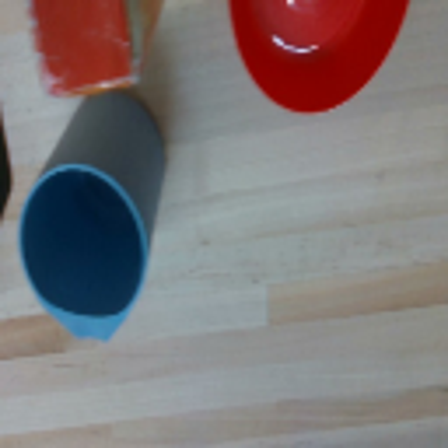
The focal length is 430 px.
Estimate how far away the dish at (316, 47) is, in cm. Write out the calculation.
True span ≈ 9.3 cm
Opposite edges: (243, 56), (383, 56)
Apparent span = 383 − 243 = 140 px
Depth = focal length × true span ÷ apparent span = 430 × 9.3 ÷ 140 = 28.6 cm
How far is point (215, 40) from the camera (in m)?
0.314
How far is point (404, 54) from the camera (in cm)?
32.1
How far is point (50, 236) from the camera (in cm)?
28.9
